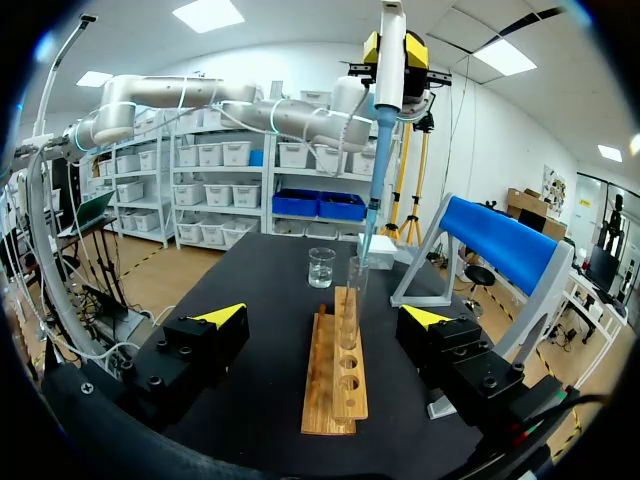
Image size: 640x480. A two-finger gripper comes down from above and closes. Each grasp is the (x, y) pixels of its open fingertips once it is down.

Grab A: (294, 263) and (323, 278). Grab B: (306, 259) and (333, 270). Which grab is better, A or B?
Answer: B

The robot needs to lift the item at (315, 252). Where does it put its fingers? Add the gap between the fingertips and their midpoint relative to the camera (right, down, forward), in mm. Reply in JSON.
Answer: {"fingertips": [[304, 262], [337, 265]], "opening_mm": 82, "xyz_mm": [-8, 73, 515]}

